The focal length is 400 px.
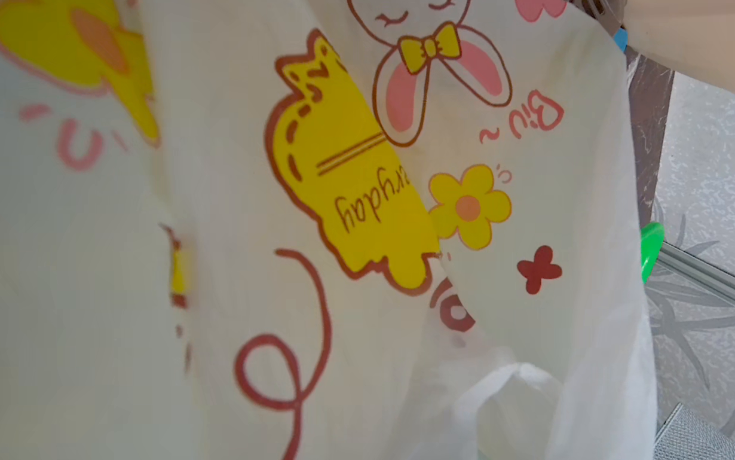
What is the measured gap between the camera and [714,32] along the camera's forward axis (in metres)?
0.27

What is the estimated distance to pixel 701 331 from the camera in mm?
649

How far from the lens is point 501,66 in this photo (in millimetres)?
171

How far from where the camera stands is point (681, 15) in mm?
287

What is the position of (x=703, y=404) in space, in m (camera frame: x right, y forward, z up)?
(0.588, 0.593, -0.285)

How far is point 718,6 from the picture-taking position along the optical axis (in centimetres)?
26.0

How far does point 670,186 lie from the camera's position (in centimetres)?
63.9

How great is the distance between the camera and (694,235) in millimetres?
667

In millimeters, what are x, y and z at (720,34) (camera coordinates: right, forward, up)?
(262, 268, 136)

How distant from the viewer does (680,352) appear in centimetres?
64.9

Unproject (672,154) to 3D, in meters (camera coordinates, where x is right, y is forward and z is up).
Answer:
(0.500, 0.593, 0.118)

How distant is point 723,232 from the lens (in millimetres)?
609
